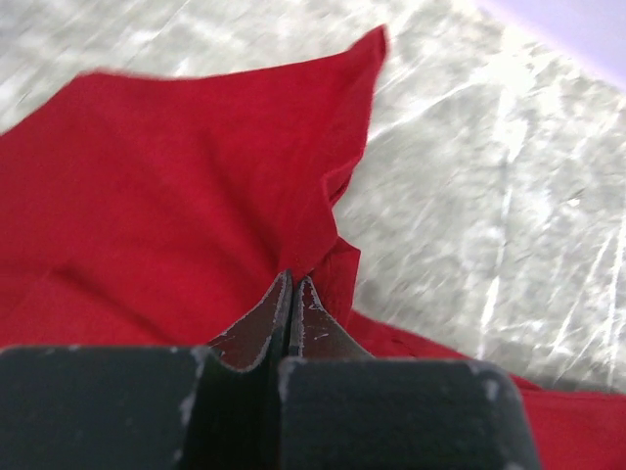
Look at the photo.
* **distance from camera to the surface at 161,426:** 3.0 cm
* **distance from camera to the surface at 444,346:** 24.0 cm
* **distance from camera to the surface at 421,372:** 3.2 cm
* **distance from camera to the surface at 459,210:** 24.9 cm
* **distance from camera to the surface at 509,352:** 25.4 cm
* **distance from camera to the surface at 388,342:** 22.4 cm
